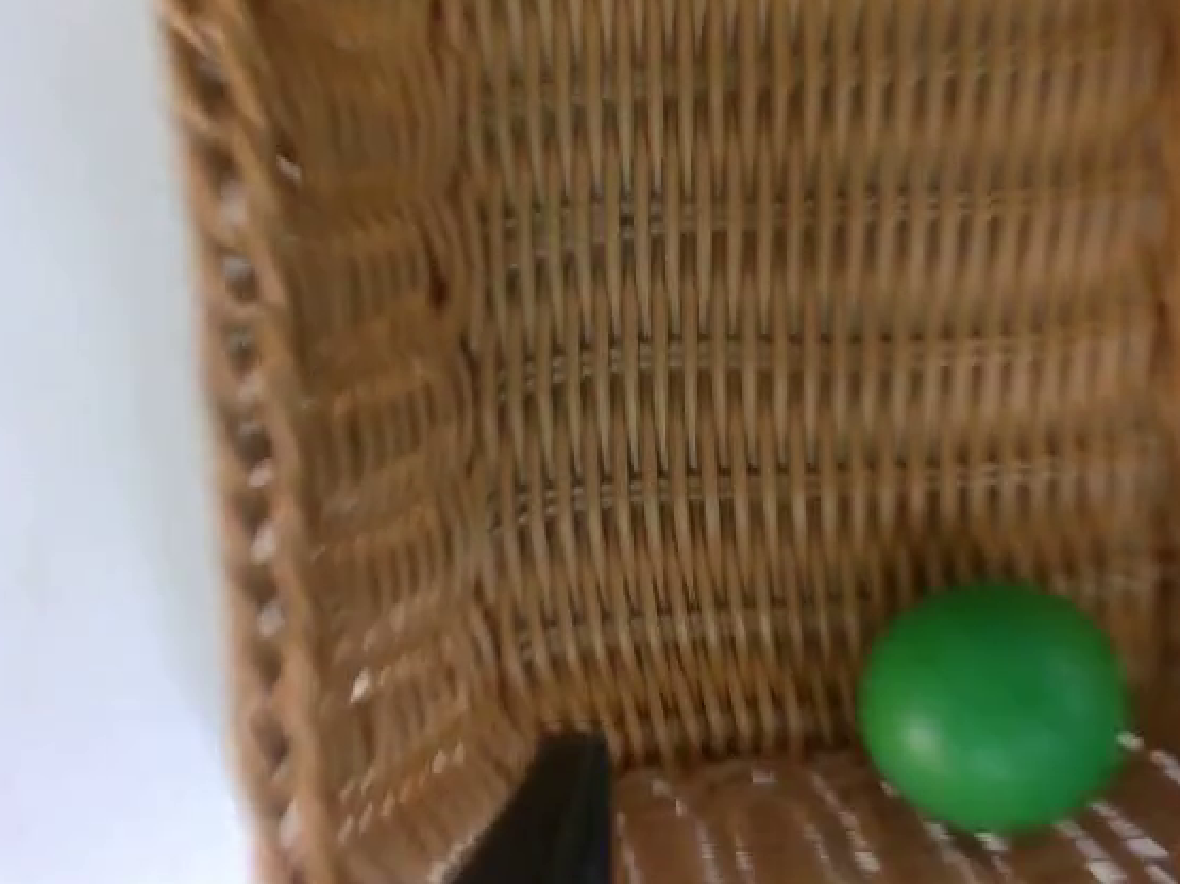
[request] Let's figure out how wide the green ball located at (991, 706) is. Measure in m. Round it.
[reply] That'd be about 0.04 m.
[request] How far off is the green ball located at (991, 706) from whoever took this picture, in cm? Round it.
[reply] That's 21 cm.
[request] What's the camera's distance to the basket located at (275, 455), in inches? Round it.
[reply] That's 8 in.
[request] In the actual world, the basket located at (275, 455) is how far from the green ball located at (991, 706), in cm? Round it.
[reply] Best guess: 12 cm.
